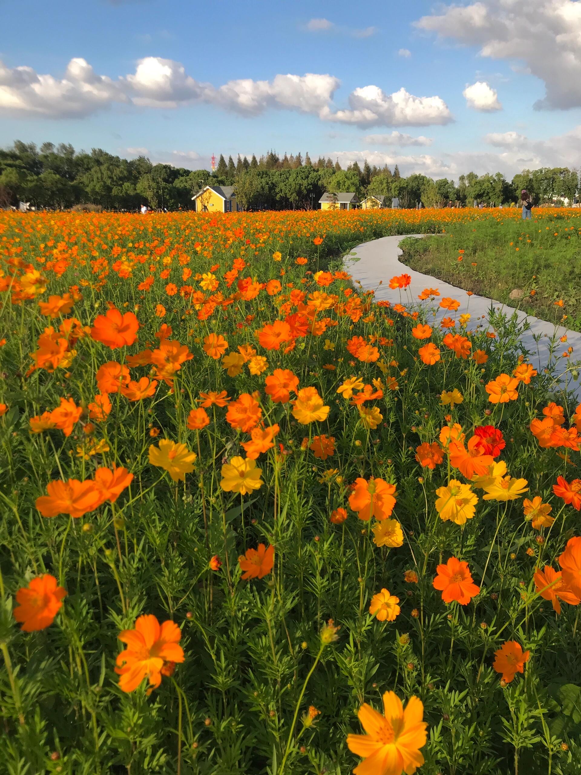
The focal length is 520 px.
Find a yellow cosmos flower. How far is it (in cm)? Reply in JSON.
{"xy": [455, 502], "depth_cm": 56.8}
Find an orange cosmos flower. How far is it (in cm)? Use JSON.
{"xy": [148, 652], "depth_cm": 35.9}
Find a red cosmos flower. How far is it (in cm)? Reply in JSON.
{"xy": [115, 328], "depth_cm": 63.5}
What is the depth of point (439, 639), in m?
0.646
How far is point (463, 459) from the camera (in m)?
0.563
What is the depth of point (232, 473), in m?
0.544
